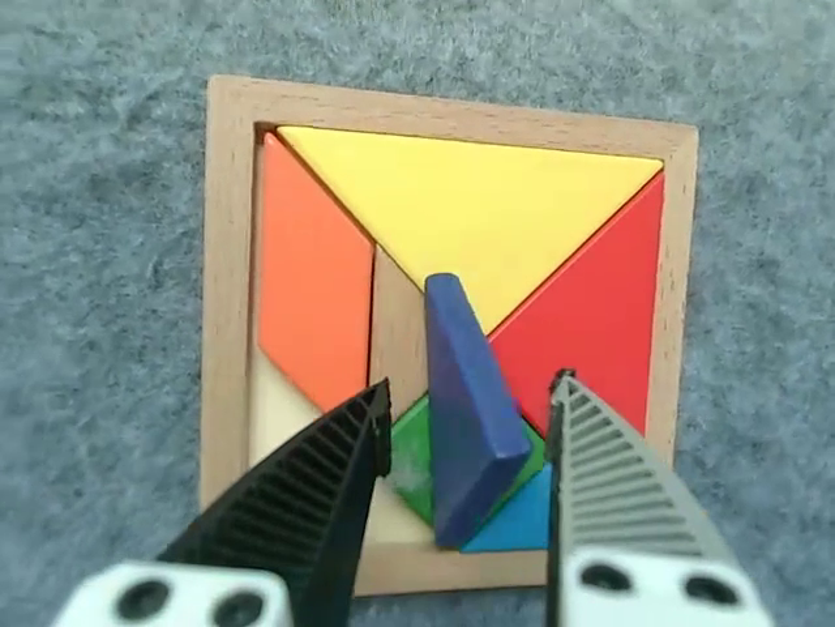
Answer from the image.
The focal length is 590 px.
In image coordinates, is the orange parallelogram located right or left of the red triangle at pixel (595, 319)?
(A) right
(B) left
=> (B)
Using the orange parallelogram as the origin, is the light blue triangle at pixel (522, 523) up or down along the image's vertical axis?
(A) up
(B) down
=> (B)
In the picture, would the red triangle at pixel (595, 319) be moved right or left to get to the square wooden tray at pixel (230, 261)?
(A) left
(B) right
=> (A)
Is the orange parallelogram too wide for the robot's fingers, which open to 0.01m?
(A) No
(B) Yes
=> (B)
Pretend the robot grabs the big yellow triangle at pixel (483, 209) and brings it to the orange parallelogram. Does the gripper carry it left or right in the frame?
(A) left
(B) right
=> (A)
To reach the light blue triangle at pixel (522, 523), does the orange parallelogram need to go left or right, judging by the image?
(A) left
(B) right
=> (B)
